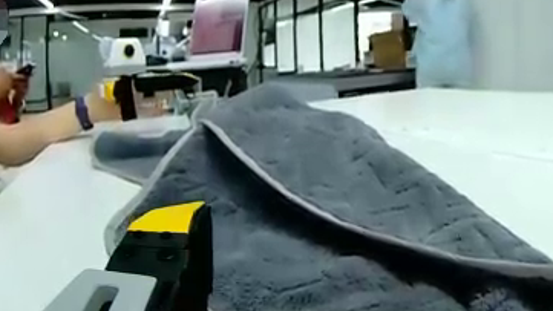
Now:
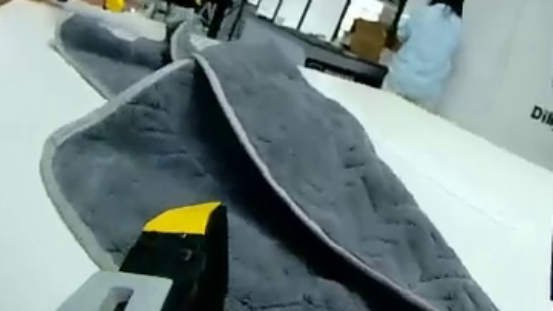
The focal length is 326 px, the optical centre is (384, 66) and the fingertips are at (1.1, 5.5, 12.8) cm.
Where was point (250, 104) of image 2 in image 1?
[256, 139]
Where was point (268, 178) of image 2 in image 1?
[283, 191]
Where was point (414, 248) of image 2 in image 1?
[425, 207]
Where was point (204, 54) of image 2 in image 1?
[207, 116]
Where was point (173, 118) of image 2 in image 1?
[199, 175]
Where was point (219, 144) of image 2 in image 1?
[241, 181]
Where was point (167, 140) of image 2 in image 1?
[201, 193]
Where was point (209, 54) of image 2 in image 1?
[211, 114]
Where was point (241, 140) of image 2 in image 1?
[254, 170]
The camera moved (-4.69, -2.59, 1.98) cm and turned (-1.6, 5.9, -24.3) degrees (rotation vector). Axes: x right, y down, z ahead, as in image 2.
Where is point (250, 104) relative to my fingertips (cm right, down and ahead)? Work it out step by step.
Same point in image 1: (256, 139)
Lens distortion: too large to triangulate
Depth by eye ≈ 20.3 cm
Right of the camera ≈ -8.9 cm
Down from the camera ≈ 2.5 cm
Offset = (right, down, depth) - fingertips = (-8.9, 2.5, 20.3) - (1.1, 5.5, 12.8) = (-10.0, -3.0, 7.5) cm
Between the fingers? no
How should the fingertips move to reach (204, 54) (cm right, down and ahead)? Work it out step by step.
Same point in image 1: (207, 116)
Lens distortion: too large to triangulate
Depth by eye ≈ 21.4 cm
Right of the camera ≈ -13.2 cm
Down from the camera ≈ -0.9 cm
Offset = (right, down, depth) - fingertips = (-13.2, -0.9, 21.4) - (1.1, 5.5, 12.8) = (-14.3, -6.4, 8.6) cm
Between the fingers? no
